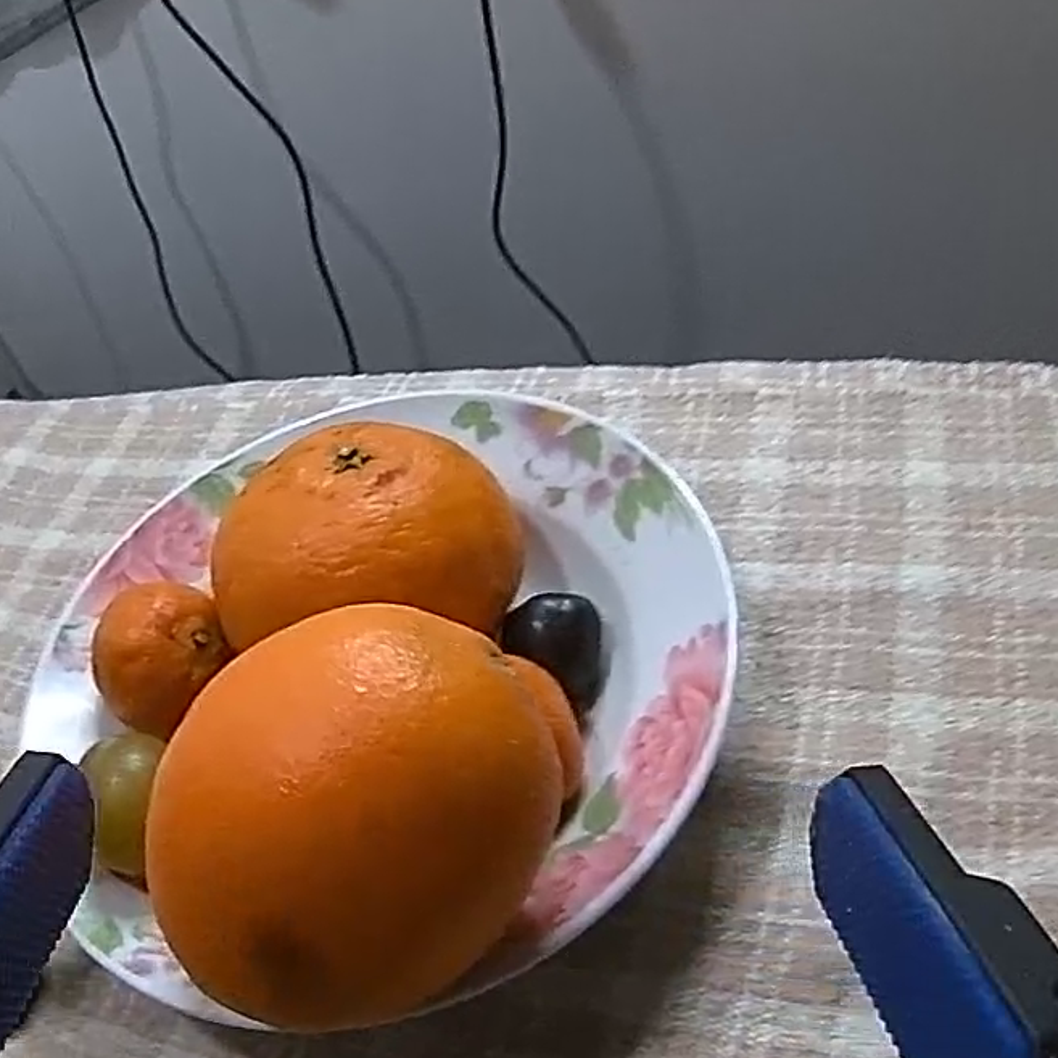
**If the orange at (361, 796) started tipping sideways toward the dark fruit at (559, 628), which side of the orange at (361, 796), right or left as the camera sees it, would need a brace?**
right

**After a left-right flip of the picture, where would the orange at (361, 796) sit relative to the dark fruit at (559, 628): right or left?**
right

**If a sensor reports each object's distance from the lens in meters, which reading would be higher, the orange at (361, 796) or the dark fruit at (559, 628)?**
the dark fruit

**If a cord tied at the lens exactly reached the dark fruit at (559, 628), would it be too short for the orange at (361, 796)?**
no

